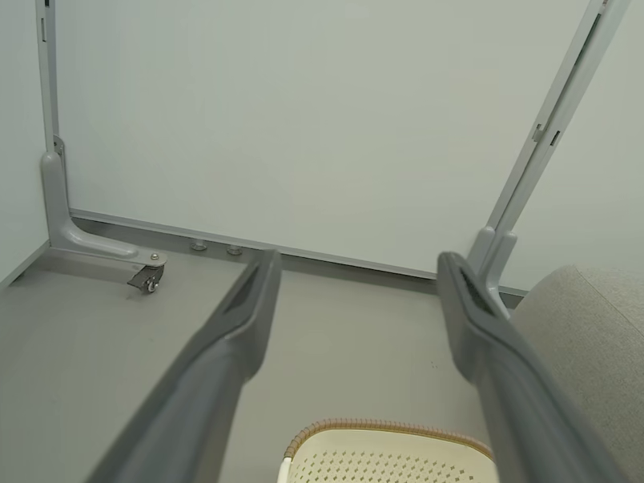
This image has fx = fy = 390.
[request] Depth to pixel (x=123, y=78), please.
A: 125.0 centimeters
B: 45.0 centimeters
C: 75.0 centimeters
[reply] C
[request] camera to pixel (x=231, y=11) distance pls
A: 151.3 centimeters
B: 70.1 centimeters
[reply] B
[request] Is the separation between pixel (x=552, y=256) and the camera under 47 centimeters?
A: Yes
B: No
[reply] B
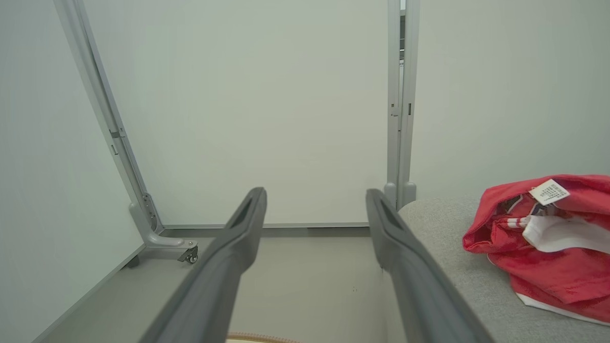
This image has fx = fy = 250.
[request] Depth to pixel (x=159, y=72), please.
A: 83.6 centimeters
B: 44.4 centimeters
C: 23.6 centimeters
[reply] A
[request] camera to pixel (x=155, y=104) distance pls
A: 189.0 centimeters
B: 19.0 centimeters
C: 87.9 centimeters
D: 40.9 centimeters
[reply] C
[request] Is the separation between pixel (x=119, y=176) and the camera under 170 centimeters?
A: Yes
B: No
[reply] A
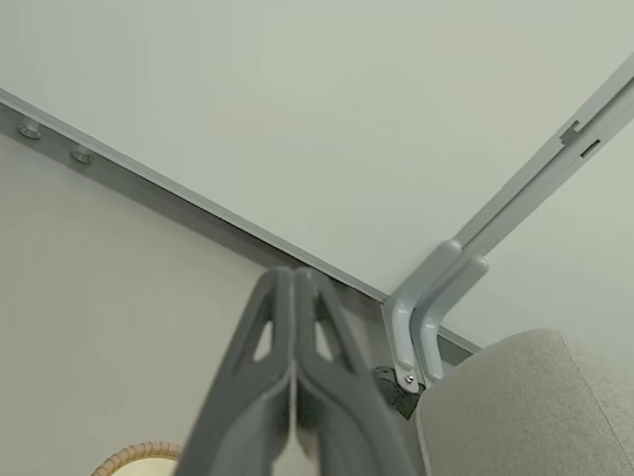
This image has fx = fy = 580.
[request] Depth to pixel (x=442, y=4), please.
A: 78.0 centimeters
B: 146.3 centimeters
[reply] A
[request] camera to pixel (x=397, y=44) distance pls
A: 221.9 centimeters
B: 133.7 centimeters
C: 80.6 centimeters
[reply] C
[request] Is the separation between pixel (x=440, y=423) and the camera under 30 centimeters?
A: No
B: Yes
[reply] A
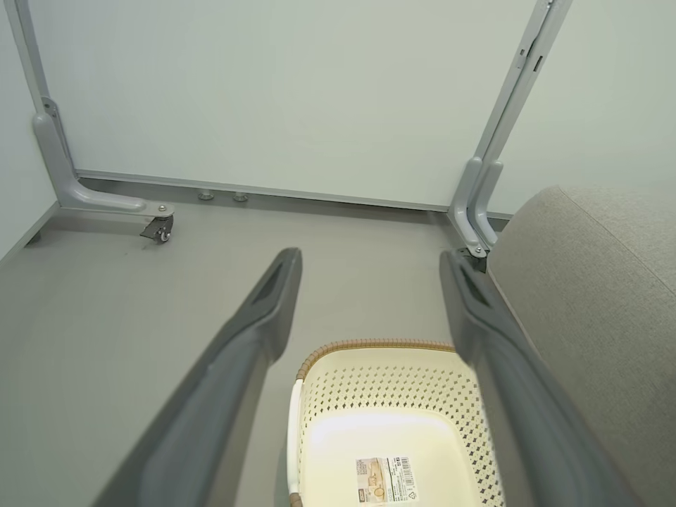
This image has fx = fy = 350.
[request] Depth to pixel (x=386, y=109), please.
A: 77.8 centimeters
B: 150.6 centimeters
[reply] A
[request] camera to pixel (x=667, y=35) distance pls
A: 105.2 centimeters
B: 71.2 centimeters
[reply] B
[request] Is the separation between pixel (x=583, y=94) and the camera under 34 centimeters?
A: Yes
B: No
[reply] B
